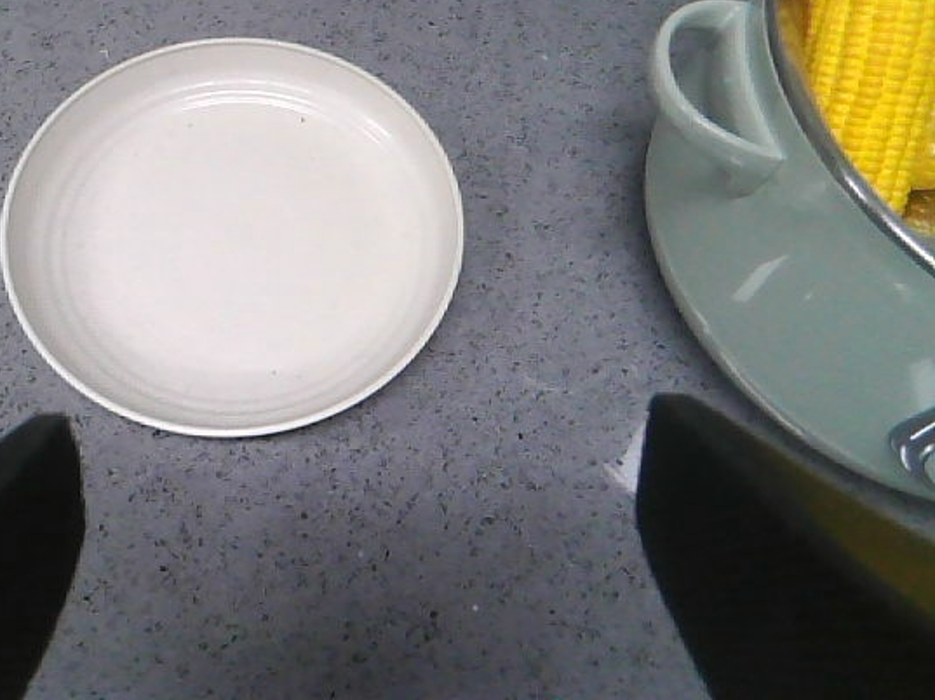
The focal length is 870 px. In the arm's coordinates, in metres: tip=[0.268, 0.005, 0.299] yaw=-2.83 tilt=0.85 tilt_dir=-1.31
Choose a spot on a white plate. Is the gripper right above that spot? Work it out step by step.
White plate: at (232, 246)
Going straight down, the gripper lands at: (312, 603)
Gap right in the image ≈ -0.039 m
Gap up in the image ≈ 0.147 m
Image right, in the arm's axes = (cos(yaw), sin(yaw)) = (cos(-2.83), sin(-2.83)) = (-0.952, -0.307)
Image up, in the arm's axes = (-sin(yaw), cos(yaw)) = (0.307, -0.952)
Move = gap right · image right + gap up · image up = -0.039 · (-0.952, -0.307) + 0.147 · (0.307, -0.952) = (0.082, -0.128) m
Target = tip + move = (0.268, 0.005) + (0.082, -0.128) = (0.350, -0.123) m
Distance to move = √(0.082² + (-0.128)²) = 0.152 m
Lined up (within 0.02 m)? 0.152 ≥ 0.02, so no
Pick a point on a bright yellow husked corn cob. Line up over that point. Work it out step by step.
Bright yellow husked corn cob: at (871, 13)
Going straight down, the gripper lands at: (312, 603)
Gap right in the image ≈ 0.187 m
Gap up in the image ≈ 0.182 m
Image right, in the arm's axes = (cos(yaw), sin(yaw)) = (cos(-2.83), sin(-2.83)) = (-0.952, -0.307)
Image up, in the arm's axes = (-sin(yaw), cos(yaw)) = (0.307, -0.952)
Move = gap right · image right + gap up · image up = 0.187 · (-0.952, -0.307) + 0.182 · (0.307, -0.952) = (-0.122, -0.231) m
Target = tip + move = (0.268, 0.005) + (-0.122, -0.231) = (0.146, -0.226) m
Distance to move = √((-0.122)² + (-0.231)²) = 0.261 m
Lined up before moving (within 0.02 m)? 0.261 ≥ 0.02, so no
